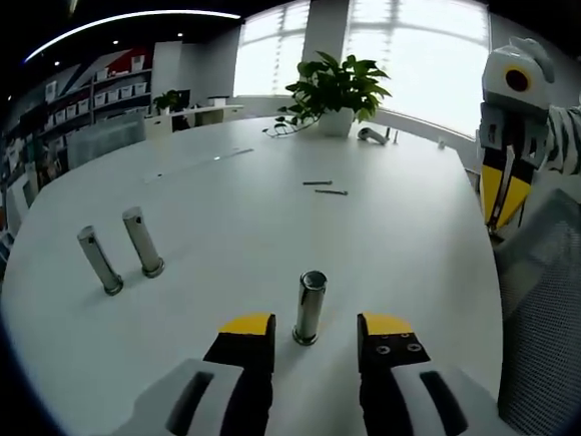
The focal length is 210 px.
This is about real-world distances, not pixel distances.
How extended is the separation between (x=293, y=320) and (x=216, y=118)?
11.432 feet

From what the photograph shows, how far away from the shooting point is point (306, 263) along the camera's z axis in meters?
0.198

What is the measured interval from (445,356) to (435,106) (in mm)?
2450

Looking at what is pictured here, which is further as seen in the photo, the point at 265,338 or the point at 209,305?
the point at 209,305

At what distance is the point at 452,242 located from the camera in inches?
9.19

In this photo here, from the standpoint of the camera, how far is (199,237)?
223 millimetres

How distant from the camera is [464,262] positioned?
19.7 centimetres

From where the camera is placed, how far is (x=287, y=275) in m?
0.184

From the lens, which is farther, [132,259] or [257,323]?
[132,259]

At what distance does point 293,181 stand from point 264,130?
1.342 feet

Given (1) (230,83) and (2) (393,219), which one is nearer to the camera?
(2) (393,219)

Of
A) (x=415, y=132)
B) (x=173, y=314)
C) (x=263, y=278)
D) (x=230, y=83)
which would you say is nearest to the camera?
(x=173, y=314)

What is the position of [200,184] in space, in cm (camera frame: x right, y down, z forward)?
(-15.4, -5.6, 33.7)

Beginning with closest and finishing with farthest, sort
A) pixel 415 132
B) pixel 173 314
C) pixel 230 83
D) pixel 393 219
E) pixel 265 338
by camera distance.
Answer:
pixel 265 338, pixel 173 314, pixel 393 219, pixel 415 132, pixel 230 83

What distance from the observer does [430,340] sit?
12.1 cm

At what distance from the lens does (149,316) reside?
0.431 ft

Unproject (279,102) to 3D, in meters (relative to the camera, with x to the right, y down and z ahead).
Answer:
(-0.205, -1.829, 3.025)

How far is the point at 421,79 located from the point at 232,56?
3.659m

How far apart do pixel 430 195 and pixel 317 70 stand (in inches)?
24.85

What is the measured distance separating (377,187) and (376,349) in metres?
0.345

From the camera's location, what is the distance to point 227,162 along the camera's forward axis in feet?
1.445

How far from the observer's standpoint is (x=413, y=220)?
0.913 feet

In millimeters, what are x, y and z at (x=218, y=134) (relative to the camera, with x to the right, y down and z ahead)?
(-275, -311, 726)
